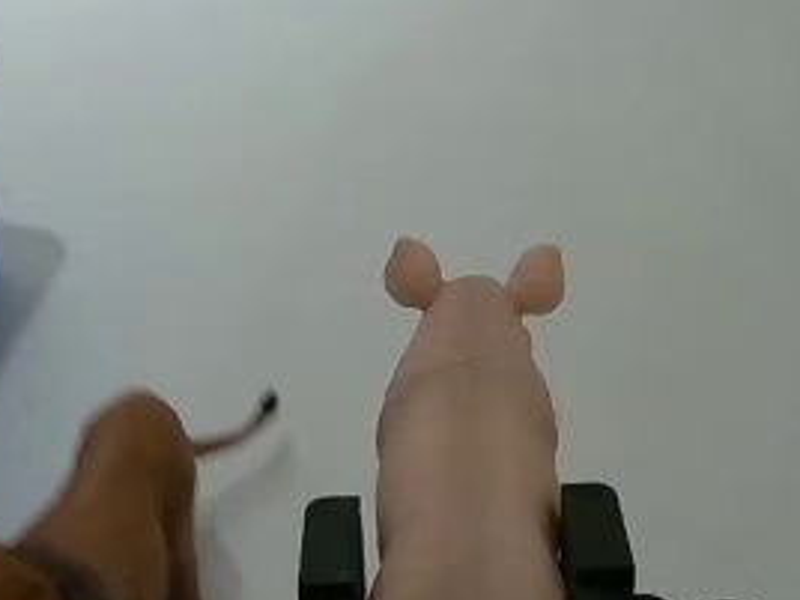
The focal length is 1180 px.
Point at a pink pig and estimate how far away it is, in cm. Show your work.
Pixel: (470, 398)
Edges: (377, 505), (556, 505)
Span in the image = 556 − 377 = 179 px
Physical span ≈ 2.5 cm
Distance from the camera = focal length × physical span ÷ span in the image = 1180 × 2.5 ÷ 179 = 16.5 cm
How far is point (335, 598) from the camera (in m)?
0.154
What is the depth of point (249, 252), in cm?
33.9
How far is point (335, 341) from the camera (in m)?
0.309
